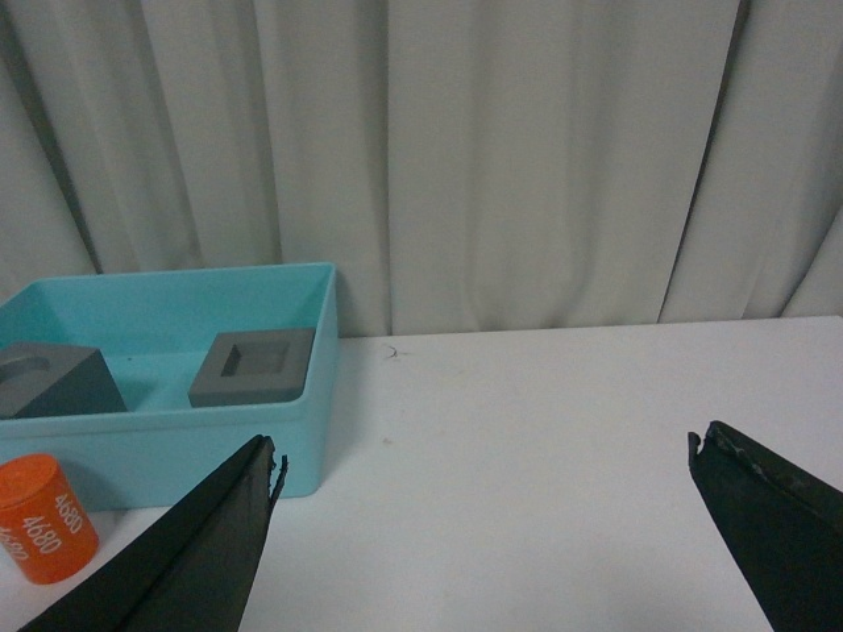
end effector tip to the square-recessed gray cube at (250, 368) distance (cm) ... 37.7
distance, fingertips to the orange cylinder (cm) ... 36.6
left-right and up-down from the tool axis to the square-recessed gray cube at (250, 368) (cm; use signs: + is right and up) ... (-15.5, -18.6)
